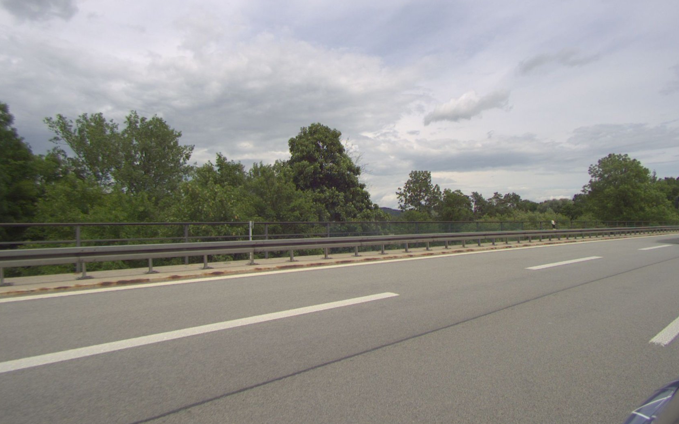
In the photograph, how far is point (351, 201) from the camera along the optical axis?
2929 cm

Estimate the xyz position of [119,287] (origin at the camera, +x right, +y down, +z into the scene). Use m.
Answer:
(-4.37, 1.44, 7.78)

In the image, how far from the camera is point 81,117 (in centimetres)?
4516

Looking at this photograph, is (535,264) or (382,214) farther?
(382,214)

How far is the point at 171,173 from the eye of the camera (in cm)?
4691

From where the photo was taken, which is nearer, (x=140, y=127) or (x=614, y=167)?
(x=140, y=127)

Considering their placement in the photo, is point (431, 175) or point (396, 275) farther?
point (431, 175)

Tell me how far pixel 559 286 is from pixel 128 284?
28.4 feet

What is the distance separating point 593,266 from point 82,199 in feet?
83.8

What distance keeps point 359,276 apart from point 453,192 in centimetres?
6395

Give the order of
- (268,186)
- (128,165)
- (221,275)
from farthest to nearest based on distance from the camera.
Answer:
(128,165), (268,186), (221,275)

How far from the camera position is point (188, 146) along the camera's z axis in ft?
158

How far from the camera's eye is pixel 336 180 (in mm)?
31216

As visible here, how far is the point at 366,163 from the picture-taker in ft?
130

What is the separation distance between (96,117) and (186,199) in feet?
102

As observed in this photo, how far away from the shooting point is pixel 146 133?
151 ft

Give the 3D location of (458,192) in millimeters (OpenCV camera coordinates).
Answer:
(20725, -3301, 71243)

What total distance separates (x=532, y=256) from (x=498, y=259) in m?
1.79

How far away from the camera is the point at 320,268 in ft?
34.2

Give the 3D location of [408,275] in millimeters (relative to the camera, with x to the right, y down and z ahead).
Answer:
(1598, 1434, 9484)

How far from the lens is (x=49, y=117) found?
45324mm

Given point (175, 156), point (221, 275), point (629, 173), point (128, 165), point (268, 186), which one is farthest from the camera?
point (629, 173)

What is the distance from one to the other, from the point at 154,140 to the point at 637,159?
88747 millimetres
